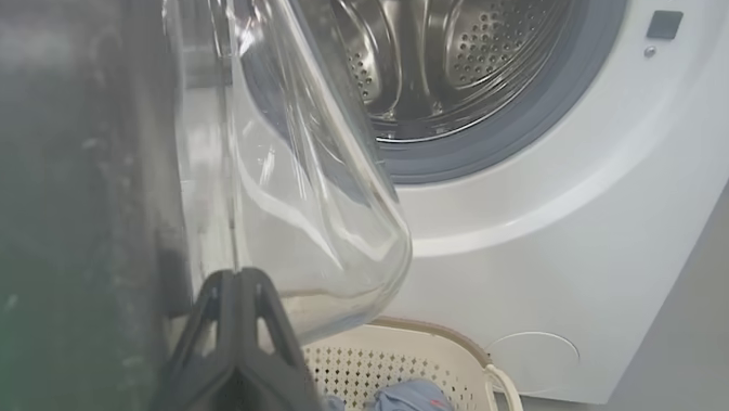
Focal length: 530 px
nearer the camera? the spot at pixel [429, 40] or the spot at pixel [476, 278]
The spot at pixel [429, 40]
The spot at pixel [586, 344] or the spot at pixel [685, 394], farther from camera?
The spot at pixel [685, 394]
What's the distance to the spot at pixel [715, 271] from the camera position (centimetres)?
96.9 cm
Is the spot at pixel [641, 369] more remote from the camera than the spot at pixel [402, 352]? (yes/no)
Yes
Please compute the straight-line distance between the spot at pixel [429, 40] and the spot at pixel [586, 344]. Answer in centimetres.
36.5 cm
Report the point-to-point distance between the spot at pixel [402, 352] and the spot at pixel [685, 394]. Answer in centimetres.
36.6 cm
